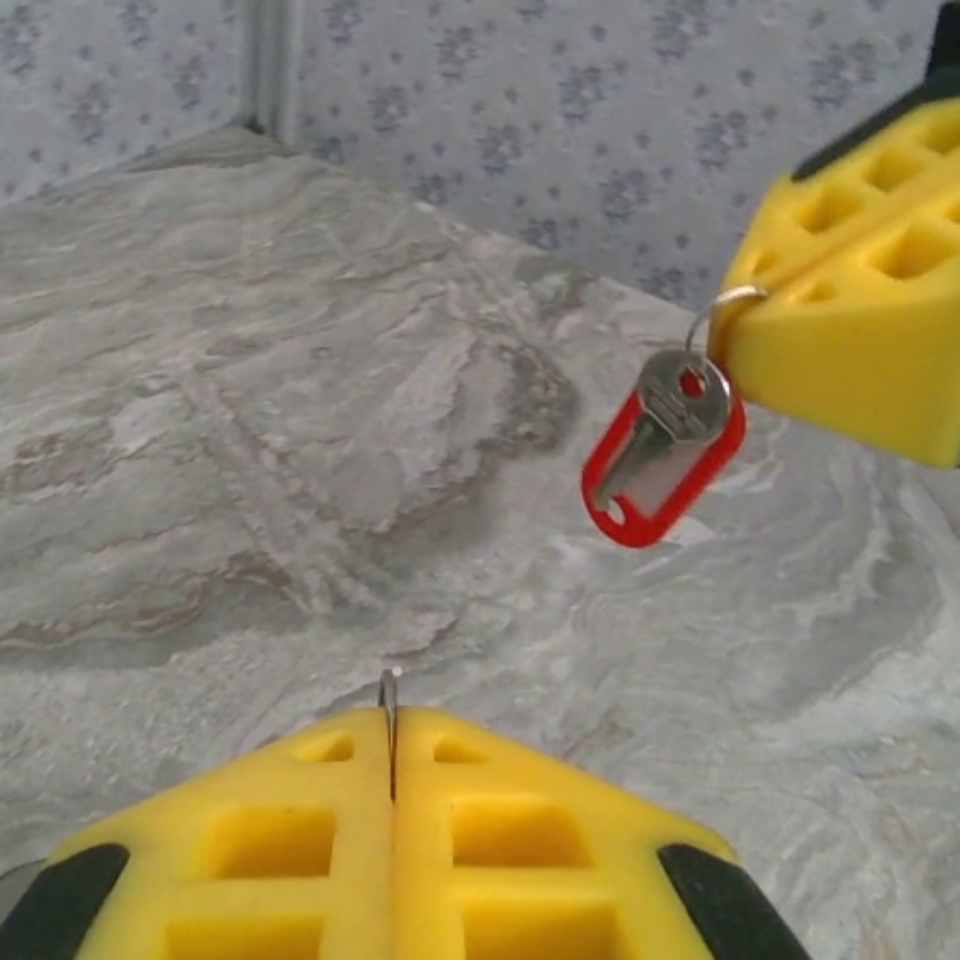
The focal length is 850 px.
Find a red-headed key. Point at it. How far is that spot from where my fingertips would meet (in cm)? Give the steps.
Where the fingertips would meet: at (389, 762), depth ≈ 9.3 cm
Red-headed key: at (676, 432), depth ≈ 14.9 cm
Forward = object depth − fingertip depth = 14.9 − 9.3 = 5.6 cm
Right of the fingertips ≈ 5.1 cm
Down from the fingertips ≈ -3.7 cm
Straight-line distance = √(forward² + right² + down²) = √(5.6² + 5.1² + (-3.7)²) = 8.4 cm
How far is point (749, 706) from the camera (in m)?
0.37
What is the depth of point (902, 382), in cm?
13.1
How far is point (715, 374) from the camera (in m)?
0.14
